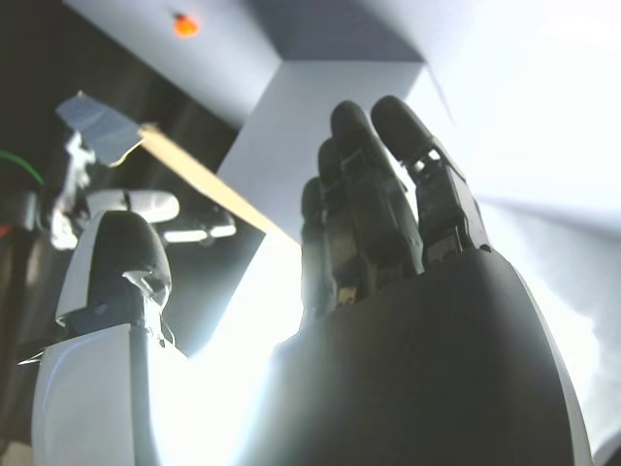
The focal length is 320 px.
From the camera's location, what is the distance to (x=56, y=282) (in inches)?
30.22

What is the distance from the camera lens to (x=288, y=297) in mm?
590

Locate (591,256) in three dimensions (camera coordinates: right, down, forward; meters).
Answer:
(0.284, 0.010, 0.347)

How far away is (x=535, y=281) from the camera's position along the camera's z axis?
1.200 ft

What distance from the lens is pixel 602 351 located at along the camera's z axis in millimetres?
307

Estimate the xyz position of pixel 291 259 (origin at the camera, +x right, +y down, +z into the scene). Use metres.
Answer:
(-0.078, 0.023, 0.610)

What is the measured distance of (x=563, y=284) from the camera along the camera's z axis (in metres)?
0.349

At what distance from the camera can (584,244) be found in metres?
0.355

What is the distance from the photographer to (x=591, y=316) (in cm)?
32.3

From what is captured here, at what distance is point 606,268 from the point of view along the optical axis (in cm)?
33.5

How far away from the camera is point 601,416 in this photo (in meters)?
0.291
